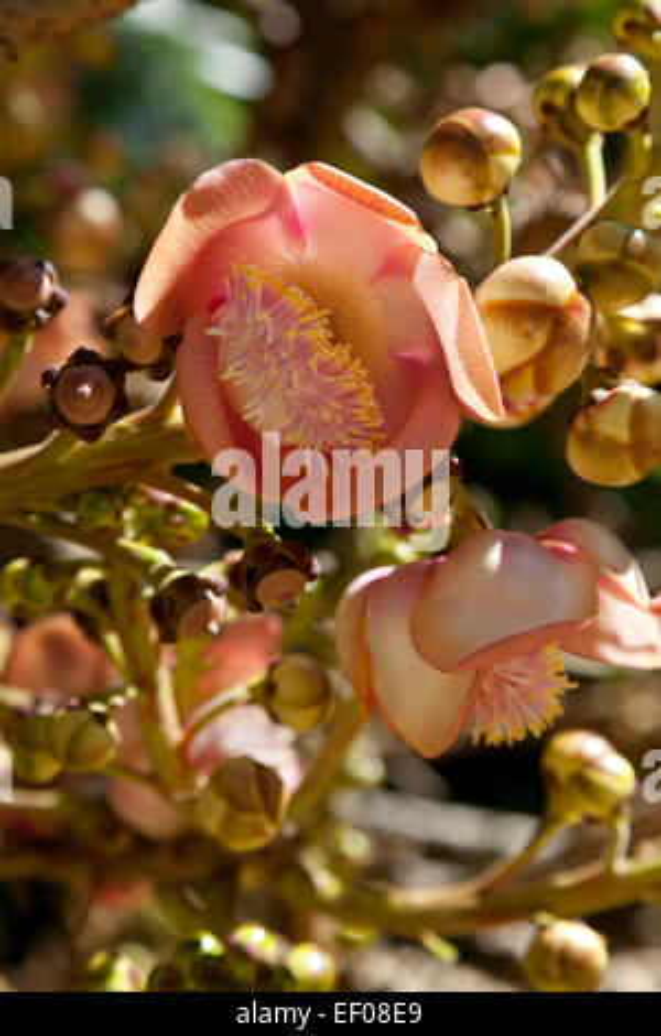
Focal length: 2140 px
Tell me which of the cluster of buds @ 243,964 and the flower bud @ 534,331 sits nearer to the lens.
The flower bud
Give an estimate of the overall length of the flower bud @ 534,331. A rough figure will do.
Approx. 3 centimetres
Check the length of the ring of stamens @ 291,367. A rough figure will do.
Approx. 4 centimetres
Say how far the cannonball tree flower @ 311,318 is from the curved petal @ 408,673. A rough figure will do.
Approx. 7 centimetres
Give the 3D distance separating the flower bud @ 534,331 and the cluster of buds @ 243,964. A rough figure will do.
Approx. 16 centimetres
